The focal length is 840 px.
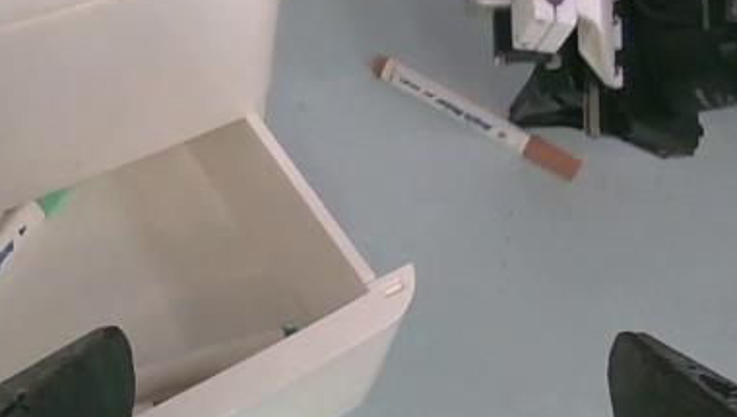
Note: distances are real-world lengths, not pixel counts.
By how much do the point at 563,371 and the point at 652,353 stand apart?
0.821 ft

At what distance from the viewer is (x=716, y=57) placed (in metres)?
0.316

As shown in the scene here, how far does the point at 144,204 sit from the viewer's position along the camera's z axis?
0.371m

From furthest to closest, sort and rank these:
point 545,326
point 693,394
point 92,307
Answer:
point 545,326 > point 92,307 > point 693,394

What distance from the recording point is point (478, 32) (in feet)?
1.625

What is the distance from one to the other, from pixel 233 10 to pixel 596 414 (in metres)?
0.227

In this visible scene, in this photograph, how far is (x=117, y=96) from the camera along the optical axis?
271mm

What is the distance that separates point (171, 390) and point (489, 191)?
0.627 ft

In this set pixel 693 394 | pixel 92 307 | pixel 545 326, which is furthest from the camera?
pixel 545 326

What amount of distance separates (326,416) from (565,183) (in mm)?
191

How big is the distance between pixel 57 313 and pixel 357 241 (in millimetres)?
136

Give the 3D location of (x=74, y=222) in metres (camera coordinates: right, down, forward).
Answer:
(-0.126, 0.006, 0.359)

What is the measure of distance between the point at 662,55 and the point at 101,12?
0.687 feet

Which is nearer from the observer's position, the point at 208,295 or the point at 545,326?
the point at 208,295

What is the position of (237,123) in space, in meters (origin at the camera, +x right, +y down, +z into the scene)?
(-0.051, -0.033, 0.331)

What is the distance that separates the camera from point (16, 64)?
237 millimetres

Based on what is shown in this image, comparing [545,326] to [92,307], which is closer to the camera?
[92,307]

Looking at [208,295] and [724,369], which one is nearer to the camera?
[208,295]

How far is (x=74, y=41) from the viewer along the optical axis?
0.797 ft

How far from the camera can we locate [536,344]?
0.376 meters

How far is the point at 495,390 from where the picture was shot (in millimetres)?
358

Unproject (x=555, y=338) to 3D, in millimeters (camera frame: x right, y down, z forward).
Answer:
(86, 60, 379)

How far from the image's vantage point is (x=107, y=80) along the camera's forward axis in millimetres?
262
